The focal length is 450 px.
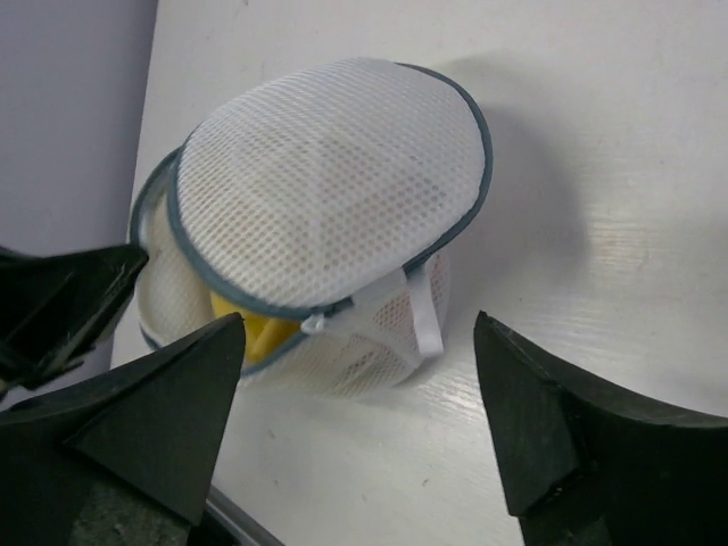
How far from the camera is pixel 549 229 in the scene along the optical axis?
25.3cm

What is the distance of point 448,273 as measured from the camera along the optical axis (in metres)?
0.284

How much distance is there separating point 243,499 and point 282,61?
0.422 m

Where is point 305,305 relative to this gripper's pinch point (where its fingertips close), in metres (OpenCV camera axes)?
(-0.022, -0.004, 0.034)

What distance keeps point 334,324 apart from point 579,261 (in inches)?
5.50

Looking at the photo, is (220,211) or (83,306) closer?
(220,211)

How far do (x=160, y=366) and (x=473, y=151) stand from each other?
6.00 inches

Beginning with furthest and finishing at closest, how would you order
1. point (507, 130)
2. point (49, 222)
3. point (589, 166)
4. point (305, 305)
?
point (49, 222) > point (507, 130) > point (589, 166) > point (305, 305)

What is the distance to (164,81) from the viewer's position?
61.4cm

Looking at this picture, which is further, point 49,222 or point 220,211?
point 49,222

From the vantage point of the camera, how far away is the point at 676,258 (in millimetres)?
212

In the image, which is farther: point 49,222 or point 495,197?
point 49,222

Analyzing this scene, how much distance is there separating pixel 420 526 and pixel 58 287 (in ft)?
0.864

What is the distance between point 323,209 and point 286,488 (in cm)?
29.3

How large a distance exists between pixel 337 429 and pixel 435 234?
0.221 metres

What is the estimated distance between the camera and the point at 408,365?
0.281 metres

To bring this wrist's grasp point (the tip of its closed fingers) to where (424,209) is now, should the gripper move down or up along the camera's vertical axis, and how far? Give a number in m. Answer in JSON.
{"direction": "up", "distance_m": 0.044}

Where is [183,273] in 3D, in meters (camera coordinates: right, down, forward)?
(-0.104, 0.002, 0.243)

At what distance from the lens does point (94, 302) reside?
0.822 ft

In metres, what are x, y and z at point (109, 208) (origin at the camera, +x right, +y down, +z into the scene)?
(-0.398, -0.093, 0.669)

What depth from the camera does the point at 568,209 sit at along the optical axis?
247 millimetres

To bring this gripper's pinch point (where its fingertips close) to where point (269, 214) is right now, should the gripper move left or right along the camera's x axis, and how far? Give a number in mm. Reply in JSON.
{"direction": "left", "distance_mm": 39}

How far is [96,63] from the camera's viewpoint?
2.099 feet

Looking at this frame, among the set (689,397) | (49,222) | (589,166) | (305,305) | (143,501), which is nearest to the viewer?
(143,501)

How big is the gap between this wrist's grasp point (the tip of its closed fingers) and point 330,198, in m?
0.063

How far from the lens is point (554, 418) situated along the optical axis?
84mm

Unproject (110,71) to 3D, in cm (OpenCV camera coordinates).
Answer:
(-38.9, -29.6, 65.4)
